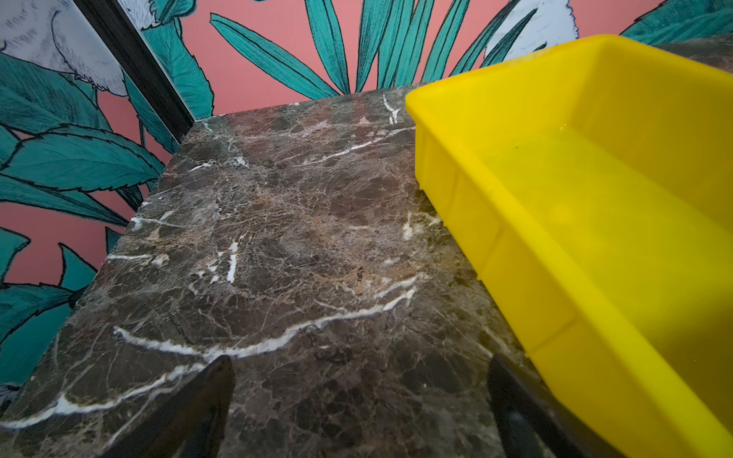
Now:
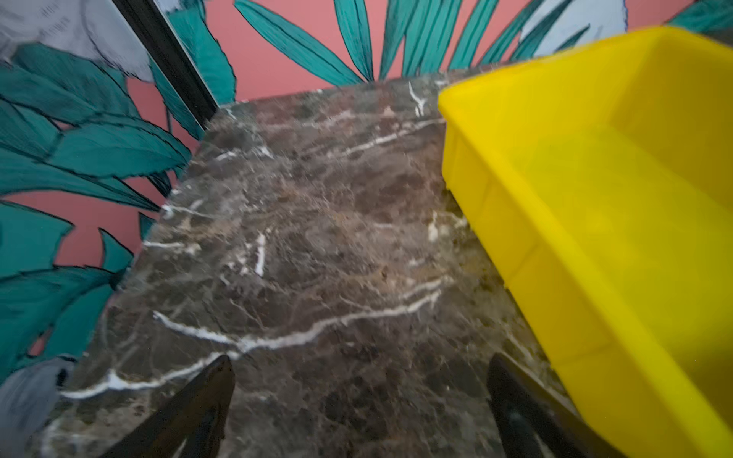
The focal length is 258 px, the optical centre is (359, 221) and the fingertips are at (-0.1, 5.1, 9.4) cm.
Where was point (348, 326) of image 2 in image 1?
[322, 328]
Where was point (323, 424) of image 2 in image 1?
[294, 435]
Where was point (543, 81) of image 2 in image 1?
[504, 82]
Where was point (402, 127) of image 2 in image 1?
[377, 134]
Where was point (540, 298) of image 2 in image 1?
[510, 284]
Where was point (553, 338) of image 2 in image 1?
[527, 326]
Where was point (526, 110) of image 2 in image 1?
[490, 112]
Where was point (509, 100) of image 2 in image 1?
[474, 101]
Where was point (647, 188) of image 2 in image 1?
[606, 181]
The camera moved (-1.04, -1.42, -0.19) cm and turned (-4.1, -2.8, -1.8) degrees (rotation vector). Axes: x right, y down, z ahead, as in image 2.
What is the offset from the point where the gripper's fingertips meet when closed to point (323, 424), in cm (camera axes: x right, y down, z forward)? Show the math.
Same point in image 1: (294, 435)
Lens distortion: small
Without the rotation = (294, 435) rotated by (4.1, 2.8, 1.8) degrees = (304, 402)
Parallax in y = 402 - 424 = -22 px
Pixels from centre = 402 - 221 = 181 px
Depth = (focal length * move down - pixels from centre * move ahead) / parallax = (258 * (-1.42) - 181 * (-0.19)) / (-22) = (-366.36 - (-34.39)) / (-22) = -331.97 / (-22) = 15.1 cm
Right of the camera: about -2.1 cm
Down from the camera: about 11.1 cm
From the fingertips = (right, down, depth) - fingertips = (-2.1, 11.1, 15.1) - (-0.1, 5.1, 9.4) = (-2.0, 6.0, 5.7) cm
Between the fingers? no
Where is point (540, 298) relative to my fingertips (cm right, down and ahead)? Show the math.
Same point in image 1: (510, 284)
Lens distortion: small
Without the rotation = (510, 284) rotated by (4.1, 2.8, 1.8) degrees = (523, 271)
Parallax in y = 271 - 298 = -27 px
Pixels from centre = 271 - 221 = 50 px
Depth = (focal length * move down - pixels from centre * move ahead) / parallax = (258 * (-1.42) - 50 * (-0.19)) / (-27) = (-366.36 - (-9.5)) / (-27) = -356.86 / (-27) = 13.2 cm
Right of the camera: about 9.3 cm
Down from the camera: about 3.7 cm
From the fingertips = (right, down, depth) - fingertips = (9.3, 3.7, 13.2) - (-0.1, 5.1, 9.4) = (9.4, -1.4, 3.8) cm
Between the fingers? no
